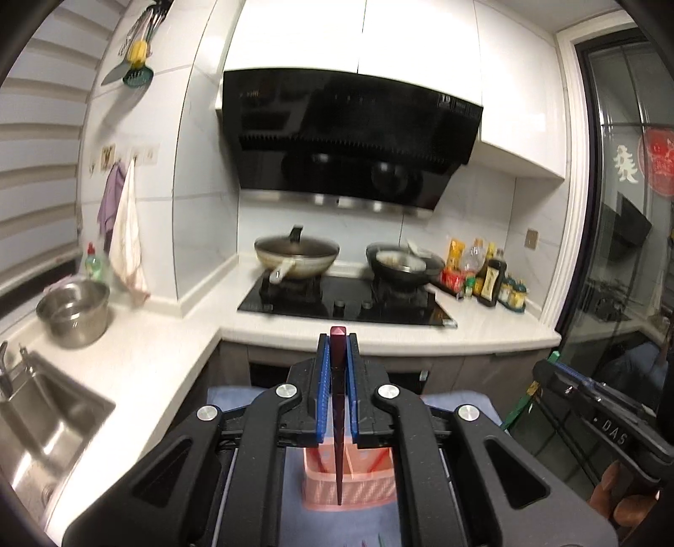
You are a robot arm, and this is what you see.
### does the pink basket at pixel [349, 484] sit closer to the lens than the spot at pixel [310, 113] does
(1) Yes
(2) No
(1) Yes

